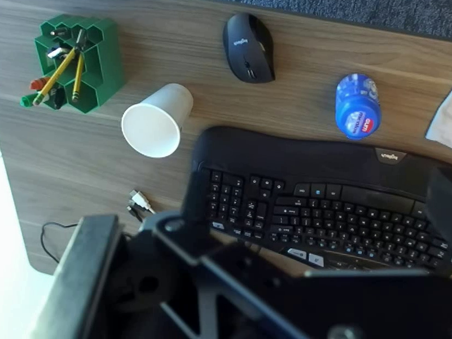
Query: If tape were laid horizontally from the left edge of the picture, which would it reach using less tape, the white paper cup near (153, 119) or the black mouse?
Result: The white paper cup
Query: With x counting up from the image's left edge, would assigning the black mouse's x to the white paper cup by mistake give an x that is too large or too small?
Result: Too large
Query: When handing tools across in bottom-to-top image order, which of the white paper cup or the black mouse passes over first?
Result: The white paper cup
